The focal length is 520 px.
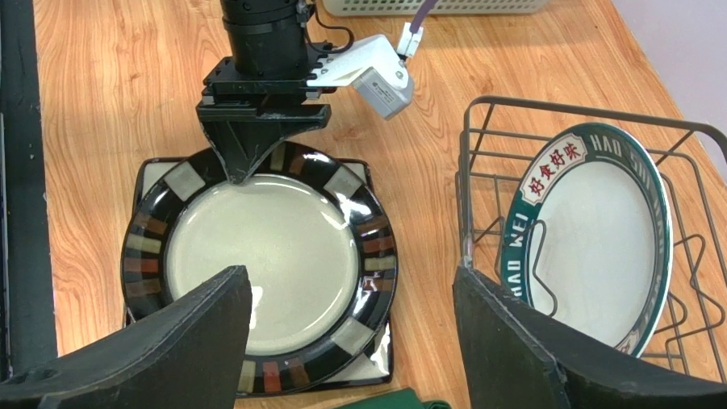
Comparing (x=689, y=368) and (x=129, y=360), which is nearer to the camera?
(x=129, y=360)

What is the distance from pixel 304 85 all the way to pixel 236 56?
5.7 centimetres

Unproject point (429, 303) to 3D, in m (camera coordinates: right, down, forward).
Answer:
(0.060, 0.091, 0.473)

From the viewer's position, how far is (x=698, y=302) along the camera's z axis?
20.60 inches

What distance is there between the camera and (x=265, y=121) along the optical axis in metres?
0.385

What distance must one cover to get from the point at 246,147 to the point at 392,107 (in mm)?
119

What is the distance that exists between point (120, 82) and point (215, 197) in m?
0.174

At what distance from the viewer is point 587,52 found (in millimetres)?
663

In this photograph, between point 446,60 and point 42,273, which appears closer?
point 42,273

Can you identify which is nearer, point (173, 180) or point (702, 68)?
point (173, 180)

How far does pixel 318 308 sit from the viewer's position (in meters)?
0.431

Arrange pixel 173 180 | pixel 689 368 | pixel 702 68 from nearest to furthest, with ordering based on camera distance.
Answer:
pixel 173 180 < pixel 689 368 < pixel 702 68

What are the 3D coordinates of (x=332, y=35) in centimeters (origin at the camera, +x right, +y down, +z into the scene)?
(-3.6, -19.1, 59.6)

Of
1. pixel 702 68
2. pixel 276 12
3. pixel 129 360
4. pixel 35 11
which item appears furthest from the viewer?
pixel 702 68

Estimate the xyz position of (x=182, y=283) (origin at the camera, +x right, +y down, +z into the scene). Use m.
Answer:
(-0.146, 0.064, 0.414)

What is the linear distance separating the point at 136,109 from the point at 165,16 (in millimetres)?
126

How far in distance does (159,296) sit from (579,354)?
37.8 cm

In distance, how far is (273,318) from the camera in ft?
1.384

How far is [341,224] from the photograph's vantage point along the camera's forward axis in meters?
0.463

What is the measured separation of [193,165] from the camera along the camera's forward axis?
452 millimetres

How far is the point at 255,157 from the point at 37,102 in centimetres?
24.8

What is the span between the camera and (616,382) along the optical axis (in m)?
0.069

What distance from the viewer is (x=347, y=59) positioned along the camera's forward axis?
1.250 feet
